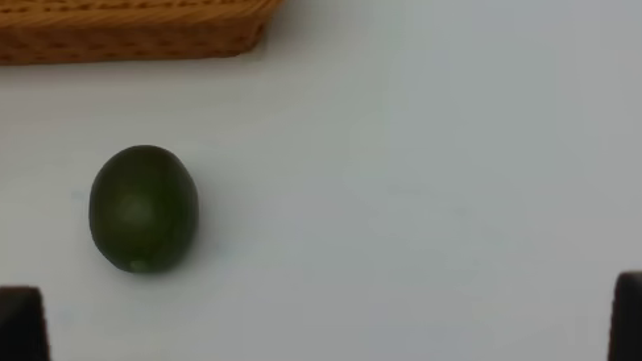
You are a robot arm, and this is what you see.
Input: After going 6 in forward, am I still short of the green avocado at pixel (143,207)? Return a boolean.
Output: true
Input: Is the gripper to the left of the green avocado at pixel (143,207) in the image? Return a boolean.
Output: false
